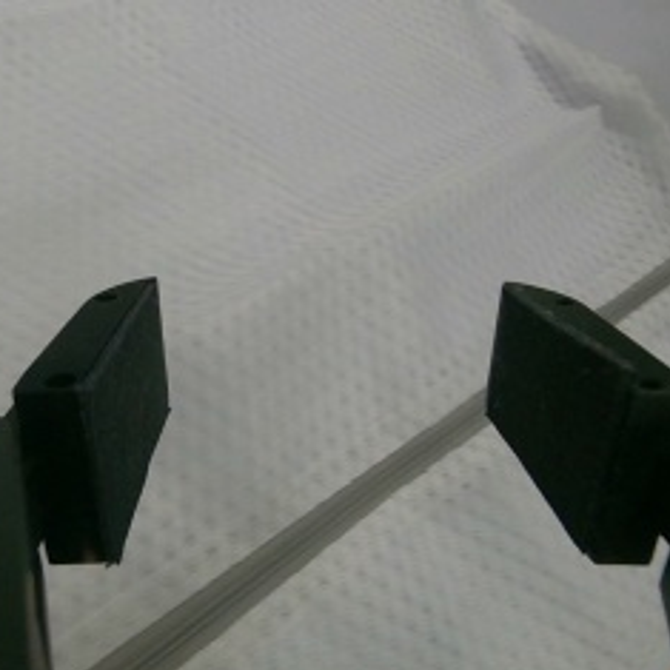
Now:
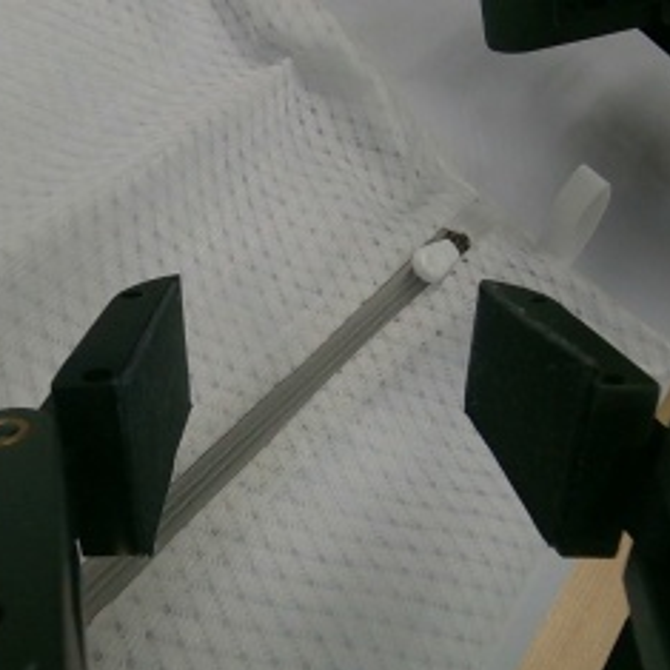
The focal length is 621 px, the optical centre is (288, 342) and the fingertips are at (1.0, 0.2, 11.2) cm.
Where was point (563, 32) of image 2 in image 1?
out of view
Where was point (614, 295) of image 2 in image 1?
out of view
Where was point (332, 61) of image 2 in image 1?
[631, 110]
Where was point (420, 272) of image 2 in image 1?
out of view
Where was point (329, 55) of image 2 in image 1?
[630, 106]
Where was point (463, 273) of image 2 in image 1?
out of view
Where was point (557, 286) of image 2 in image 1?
out of view
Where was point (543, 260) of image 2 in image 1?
out of view
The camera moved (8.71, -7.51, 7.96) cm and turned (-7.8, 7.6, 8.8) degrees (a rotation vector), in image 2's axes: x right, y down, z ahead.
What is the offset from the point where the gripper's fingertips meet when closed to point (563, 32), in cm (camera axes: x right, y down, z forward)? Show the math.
Same point in image 1: out of view, so can't triangulate
Depth: about 17.5 cm
Right of the camera = (x - centre x) * depth / focal length = (563 - 288) * 17.5 / 621 = 7.7 cm
Down from the camera = (y - centre y) * depth / focal length = (32 - 342) * 17.5 / 621 = -8.7 cm
From the fingertips = (right, down, depth) - fingertips = (7.7, -8.7, 17.5) - (1.0, 0.2, 11.2) = (6.7, -8.9, 6.3) cm
Between the fingers? no
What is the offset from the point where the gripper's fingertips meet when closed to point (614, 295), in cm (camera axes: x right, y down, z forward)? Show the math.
Same point in image 1: out of view, so can't triangulate
Depth: about 23.1 cm
Right of the camera = (x - centre x) * depth / focal length = (614 - 288) * 23.1 / 621 = 12.1 cm
Down from the camera = (y - centre y) * depth / focal length = (295 - 342) * 23.1 / 621 = -1.7 cm
From the fingertips = (right, down, depth) - fingertips = (12.1, -1.7, 23.1) - (1.0, 0.2, 11.2) = (11.1, -1.9, 11.9) cm
Between the fingers? no
